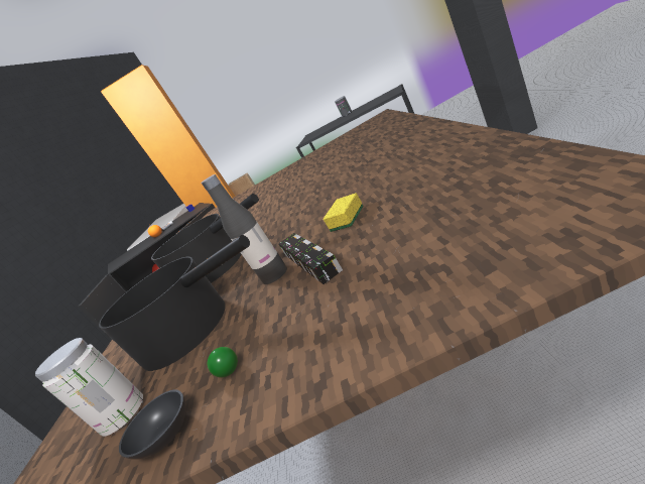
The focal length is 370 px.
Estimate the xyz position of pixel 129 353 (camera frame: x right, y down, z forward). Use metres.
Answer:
(-0.348, 0.201, 0.667)

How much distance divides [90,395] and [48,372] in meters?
0.064

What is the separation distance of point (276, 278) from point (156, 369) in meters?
0.270

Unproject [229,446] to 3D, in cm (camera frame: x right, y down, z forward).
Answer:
(-10.7, 23.4, 42.3)

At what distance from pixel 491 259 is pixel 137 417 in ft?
1.716

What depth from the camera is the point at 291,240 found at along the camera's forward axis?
77.1 cm

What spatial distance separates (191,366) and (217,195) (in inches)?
11.79

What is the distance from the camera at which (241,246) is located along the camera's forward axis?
572 millimetres

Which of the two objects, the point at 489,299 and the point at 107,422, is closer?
the point at 489,299

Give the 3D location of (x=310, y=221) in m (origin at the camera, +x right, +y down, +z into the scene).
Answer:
(-0.029, -0.052, 0.924)

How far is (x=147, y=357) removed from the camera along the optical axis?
655mm

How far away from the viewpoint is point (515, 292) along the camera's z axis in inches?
15.73

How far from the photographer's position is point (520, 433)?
1.112m

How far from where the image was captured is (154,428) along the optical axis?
1.690 feet

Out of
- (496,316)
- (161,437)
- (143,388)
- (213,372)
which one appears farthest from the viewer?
(143,388)

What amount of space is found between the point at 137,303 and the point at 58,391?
275 millimetres

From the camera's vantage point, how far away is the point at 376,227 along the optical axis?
2.320 ft

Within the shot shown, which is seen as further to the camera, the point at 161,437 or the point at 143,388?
the point at 143,388

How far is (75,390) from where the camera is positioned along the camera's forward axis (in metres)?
0.524

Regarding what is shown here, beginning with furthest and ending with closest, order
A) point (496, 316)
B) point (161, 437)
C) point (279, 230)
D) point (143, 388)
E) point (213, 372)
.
point (279, 230), point (143, 388), point (213, 372), point (161, 437), point (496, 316)

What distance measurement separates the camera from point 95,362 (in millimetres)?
546

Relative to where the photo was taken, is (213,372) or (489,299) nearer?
(489,299)

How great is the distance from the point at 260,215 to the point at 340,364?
847mm
